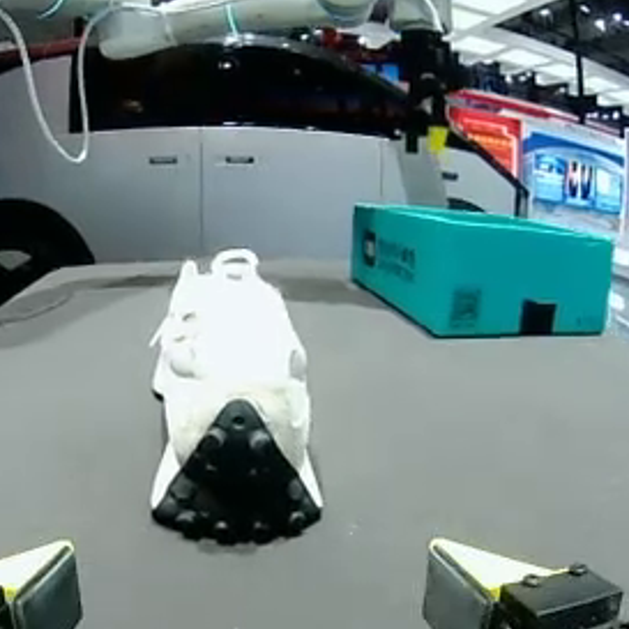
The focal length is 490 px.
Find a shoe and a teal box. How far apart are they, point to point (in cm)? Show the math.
Shoe: pixel (233, 480), depth ~ 22.5 cm
Teal box: pixel (464, 273), depth ~ 52.6 cm
Gap in the image plane ~ 30.7 cm
Depth gap = 52.6 - 22.5 = 30.1 cm
Total distance = sqrt(gap in the image plane**2 + depth gap**2) = sqrt(30.7**2 + 30.1**2) = 43.0 cm
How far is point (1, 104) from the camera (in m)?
2.210
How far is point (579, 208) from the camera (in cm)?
571.3
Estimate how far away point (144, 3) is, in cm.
63.9
